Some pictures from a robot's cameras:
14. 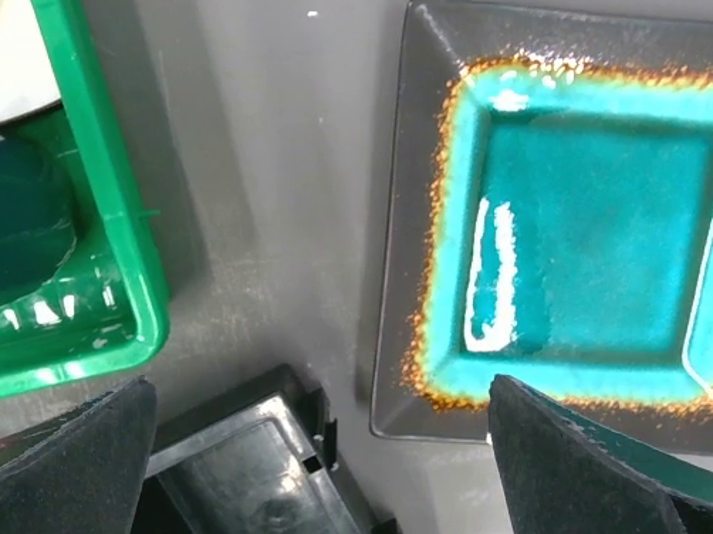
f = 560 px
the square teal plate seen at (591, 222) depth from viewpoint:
28 centimeters
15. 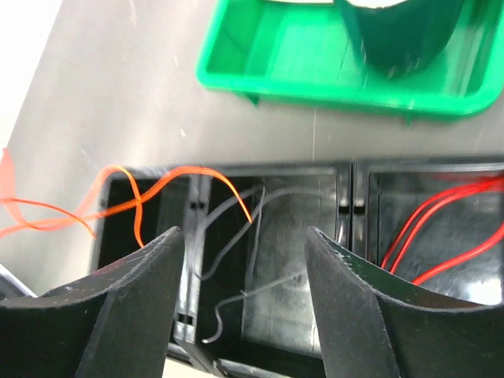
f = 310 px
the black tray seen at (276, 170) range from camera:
23 centimeters
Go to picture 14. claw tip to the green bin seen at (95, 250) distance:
19 centimeters
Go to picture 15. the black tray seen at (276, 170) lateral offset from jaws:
right by 2 centimeters
